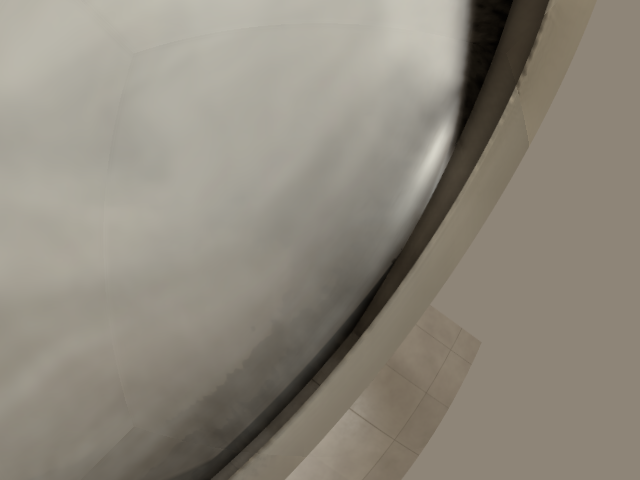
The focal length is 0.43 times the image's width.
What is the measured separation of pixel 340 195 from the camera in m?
0.22

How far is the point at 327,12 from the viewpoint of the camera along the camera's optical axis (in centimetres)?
8.6

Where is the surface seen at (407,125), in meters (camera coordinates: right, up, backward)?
(0.087, 0.114, -0.250)

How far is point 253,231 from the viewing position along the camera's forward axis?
0.480 ft

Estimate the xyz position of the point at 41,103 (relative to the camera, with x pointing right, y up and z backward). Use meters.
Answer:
(-0.064, 0.031, -0.034)

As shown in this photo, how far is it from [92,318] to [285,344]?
1.083 feet

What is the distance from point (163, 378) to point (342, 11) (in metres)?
0.23

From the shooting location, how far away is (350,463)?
1.50 metres

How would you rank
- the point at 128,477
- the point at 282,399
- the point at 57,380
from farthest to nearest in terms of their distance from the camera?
the point at 282,399 → the point at 128,477 → the point at 57,380

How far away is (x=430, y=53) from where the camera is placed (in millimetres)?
189

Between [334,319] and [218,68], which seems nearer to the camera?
[218,68]

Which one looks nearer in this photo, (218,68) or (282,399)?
(218,68)

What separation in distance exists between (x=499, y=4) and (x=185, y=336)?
24.28 inches

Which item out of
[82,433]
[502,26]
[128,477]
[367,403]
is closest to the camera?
[82,433]

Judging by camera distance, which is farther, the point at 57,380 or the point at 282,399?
the point at 282,399

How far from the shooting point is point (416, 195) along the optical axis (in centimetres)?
57.3

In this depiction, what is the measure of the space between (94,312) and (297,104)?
12.2 cm

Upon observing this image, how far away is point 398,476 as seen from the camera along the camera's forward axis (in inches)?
56.53

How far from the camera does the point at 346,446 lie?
62.22 inches

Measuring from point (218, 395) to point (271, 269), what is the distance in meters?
0.20

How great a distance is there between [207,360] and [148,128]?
0.607 ft

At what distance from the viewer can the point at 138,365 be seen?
12.0cm

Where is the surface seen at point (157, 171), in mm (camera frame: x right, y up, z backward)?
(-53, 22, -77)
